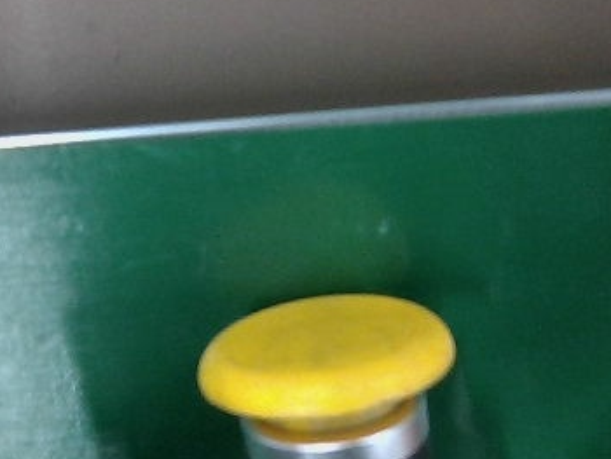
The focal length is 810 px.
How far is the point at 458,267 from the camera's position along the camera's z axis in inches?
5.56

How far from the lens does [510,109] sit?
0.138 m

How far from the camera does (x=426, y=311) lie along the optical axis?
0.461 ft

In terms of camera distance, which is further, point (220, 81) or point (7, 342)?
point (220, 81)

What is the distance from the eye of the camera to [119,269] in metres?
0.139

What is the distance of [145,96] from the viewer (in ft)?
0.657

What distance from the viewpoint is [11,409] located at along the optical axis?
142 millimetres

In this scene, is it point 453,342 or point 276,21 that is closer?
point 453,342

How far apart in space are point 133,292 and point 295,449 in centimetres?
3.9

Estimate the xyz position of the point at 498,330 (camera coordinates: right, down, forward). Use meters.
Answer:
(0.034, 0.018, 0.143)

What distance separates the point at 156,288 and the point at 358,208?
38 millimetres

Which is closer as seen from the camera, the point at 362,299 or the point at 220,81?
the point at 362,299

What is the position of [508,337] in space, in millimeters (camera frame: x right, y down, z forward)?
(36, 19, 144)

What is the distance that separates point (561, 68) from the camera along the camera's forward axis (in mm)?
204

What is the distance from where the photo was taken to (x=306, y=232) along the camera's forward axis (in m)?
0.140

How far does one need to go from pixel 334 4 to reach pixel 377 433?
0.110 metres

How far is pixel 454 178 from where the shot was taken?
0.138 meters

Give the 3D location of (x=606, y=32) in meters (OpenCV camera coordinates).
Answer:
(0.073, -0.048, 0.203)

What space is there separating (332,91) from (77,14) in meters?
0.064

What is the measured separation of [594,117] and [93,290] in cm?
9.0
